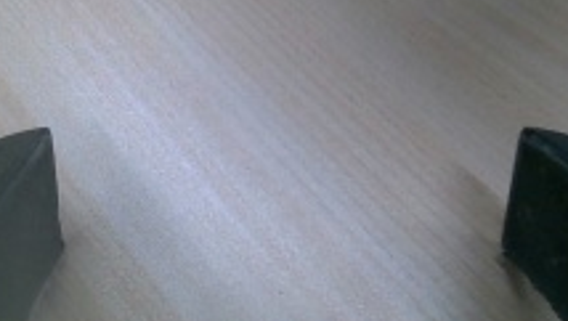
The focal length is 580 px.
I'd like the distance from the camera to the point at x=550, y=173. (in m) 0.082
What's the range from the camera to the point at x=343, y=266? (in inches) 4.1
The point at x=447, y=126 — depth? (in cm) 11.7
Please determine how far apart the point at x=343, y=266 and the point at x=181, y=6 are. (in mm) 66
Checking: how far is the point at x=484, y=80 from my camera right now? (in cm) 12.2
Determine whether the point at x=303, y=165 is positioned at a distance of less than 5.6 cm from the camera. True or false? false
